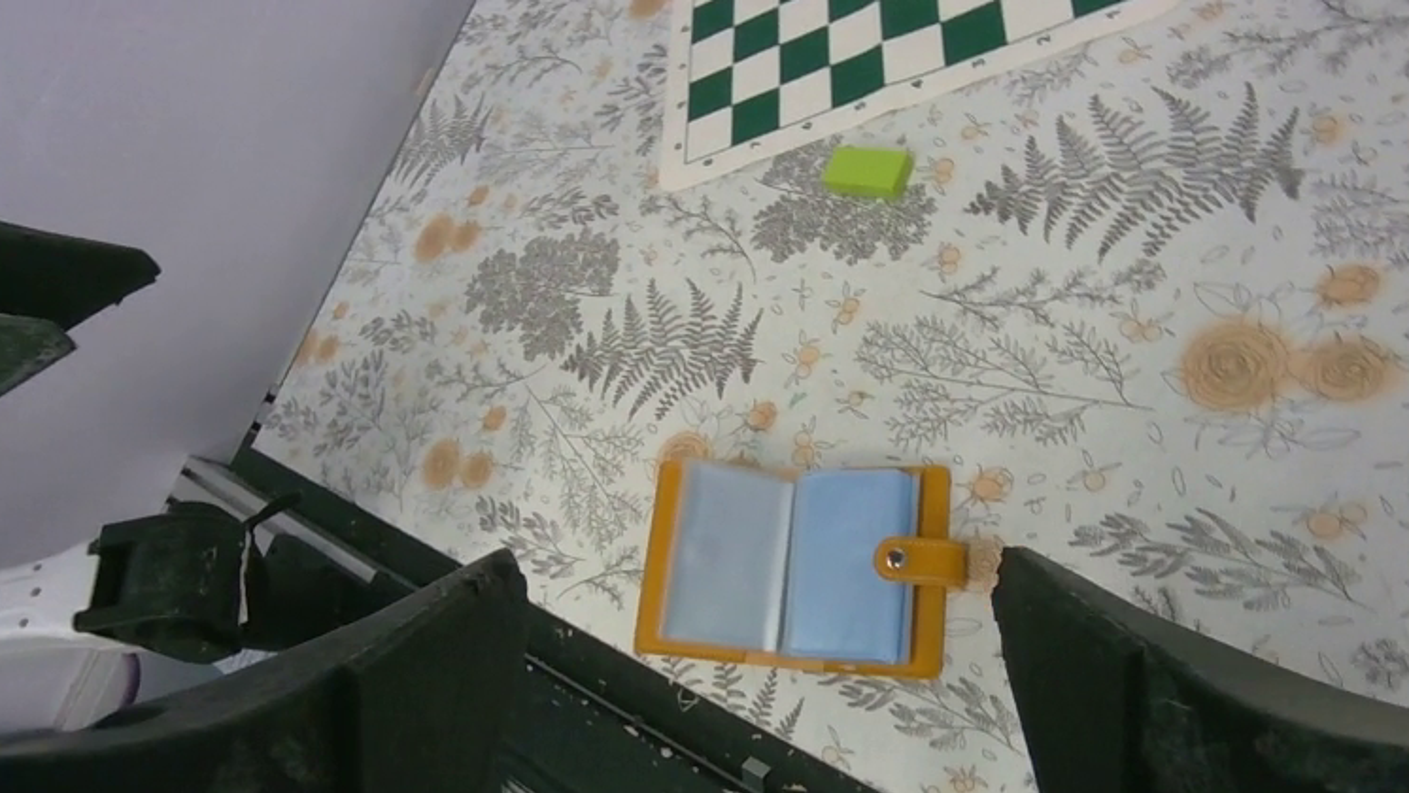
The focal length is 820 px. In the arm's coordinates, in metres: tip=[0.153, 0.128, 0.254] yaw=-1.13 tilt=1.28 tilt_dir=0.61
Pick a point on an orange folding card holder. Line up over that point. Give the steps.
Orange folding card holder: pixel (920, 561)
Going straight down, the gripper lands at: (1046, 681)
Offset right in the picture: about -0.046 m
Offset up in the picture: about 0.054 m
Picture right, in the arm's axes = (cos(yaw), sin(yaw)) = (cos(-1.13), sin(-1.13)) = (0.427, -0.904)
Picture up, in the arm's axes = (-sin(yaw), cos(yaw)) = (0.904, 0.427)
Move = offset right * picture right + offset up * picture up = -0.046 * (0.427, -0.904) + 0.054 * (0.904, 0.427) = (0.029, 0.065) m
Goal = tip + move = (0.153, 0.128) + (0.029, 0.065) = (0.182, 0.193) m
Distance to move = sqrt(0.029^2 + 0.065^2) = 0.071 m
Already lined up (within 0.02 m)? 0.071 >= 0.02, so no
